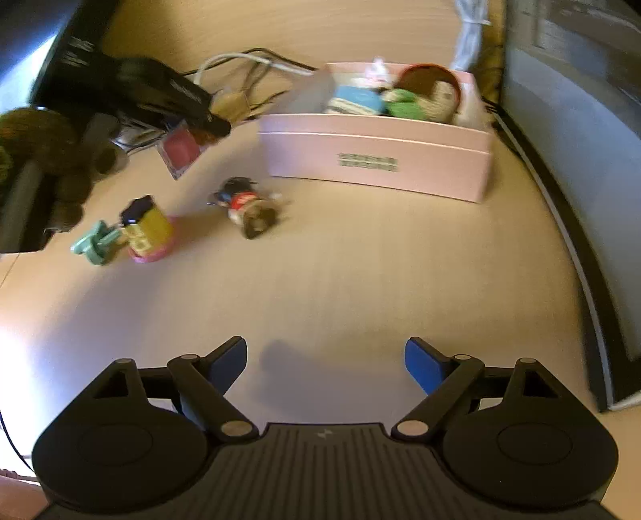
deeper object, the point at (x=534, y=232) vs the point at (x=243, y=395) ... The point at (x=534, y=232).
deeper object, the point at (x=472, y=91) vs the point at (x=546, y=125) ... The point at (x=472, y=91).
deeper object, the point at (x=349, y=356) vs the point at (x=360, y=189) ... The point at (x=360, y=189).
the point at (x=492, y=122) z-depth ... 309 mm.
